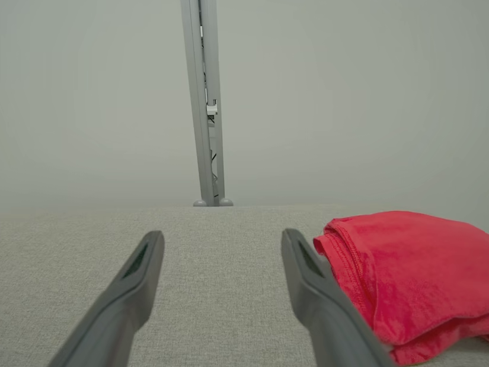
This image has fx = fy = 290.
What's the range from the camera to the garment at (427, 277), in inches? 10.3 in.
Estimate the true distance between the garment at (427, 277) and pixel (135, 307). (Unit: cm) 26.8 cm.
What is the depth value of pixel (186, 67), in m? 0.695 m.
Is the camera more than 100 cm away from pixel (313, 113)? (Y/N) N.
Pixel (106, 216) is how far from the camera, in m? 0.490 m.
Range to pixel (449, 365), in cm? 24.0 cm.
